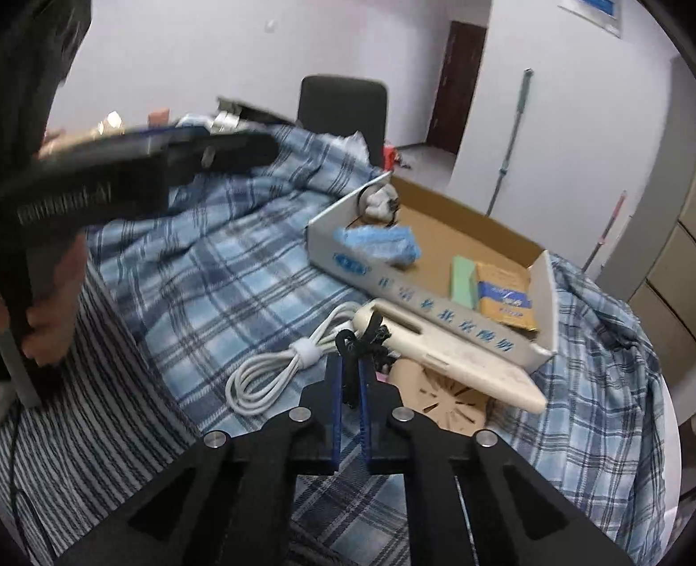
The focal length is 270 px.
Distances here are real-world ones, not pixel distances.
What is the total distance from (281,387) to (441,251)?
23.2 centimetres

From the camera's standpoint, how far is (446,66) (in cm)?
278.0

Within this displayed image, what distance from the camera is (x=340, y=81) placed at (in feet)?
2.707

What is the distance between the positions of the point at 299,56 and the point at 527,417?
2197mm

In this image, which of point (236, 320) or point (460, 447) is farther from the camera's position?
point (236, 320)

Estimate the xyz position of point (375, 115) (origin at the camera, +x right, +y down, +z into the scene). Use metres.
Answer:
(0.109, -0.665, 0.934)

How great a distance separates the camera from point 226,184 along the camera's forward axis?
1.109 feet

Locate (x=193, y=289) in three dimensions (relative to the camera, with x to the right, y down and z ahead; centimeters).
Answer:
(-13.2, 0.5, 20.8)

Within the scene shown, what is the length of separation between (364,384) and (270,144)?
0.347ft

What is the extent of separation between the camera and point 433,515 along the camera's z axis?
4.0 cm

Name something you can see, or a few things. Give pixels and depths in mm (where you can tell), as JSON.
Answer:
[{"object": "white cable", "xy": [274, 372]}, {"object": "cream phone case", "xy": [457, 357], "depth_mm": 162}, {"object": "black hair tie", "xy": [361, 340]}]

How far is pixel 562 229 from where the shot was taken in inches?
39.59

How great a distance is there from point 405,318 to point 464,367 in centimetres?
6.3

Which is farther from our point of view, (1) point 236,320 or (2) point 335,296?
(2) point 335,296

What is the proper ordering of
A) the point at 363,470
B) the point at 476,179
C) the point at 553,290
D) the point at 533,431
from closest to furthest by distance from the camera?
1. the point at 363,470
2. the point at 533,431
3. the point at 553,290
4. the point at 476,179

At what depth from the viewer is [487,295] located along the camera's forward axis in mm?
219

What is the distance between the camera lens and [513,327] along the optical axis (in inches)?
7.59

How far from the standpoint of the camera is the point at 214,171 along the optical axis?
0.289ft
